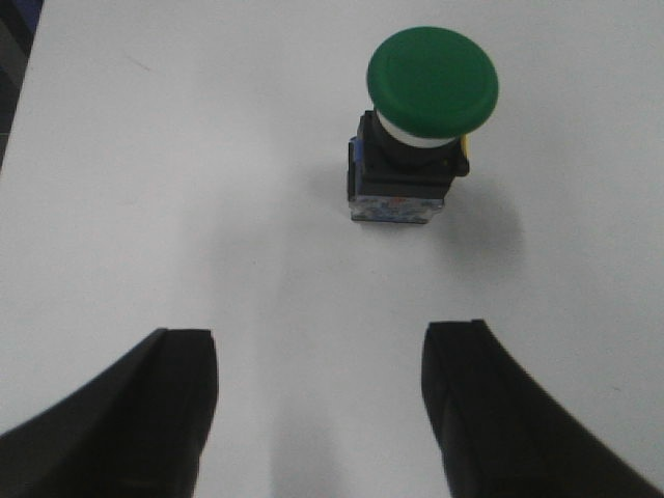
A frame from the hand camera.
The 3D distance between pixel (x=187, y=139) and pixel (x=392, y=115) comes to 11.1 cm.
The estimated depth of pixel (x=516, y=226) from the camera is 21.8 cm.
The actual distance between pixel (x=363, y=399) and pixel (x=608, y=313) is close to 10.4 cm.
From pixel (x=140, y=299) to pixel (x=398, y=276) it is 10.4 cm.
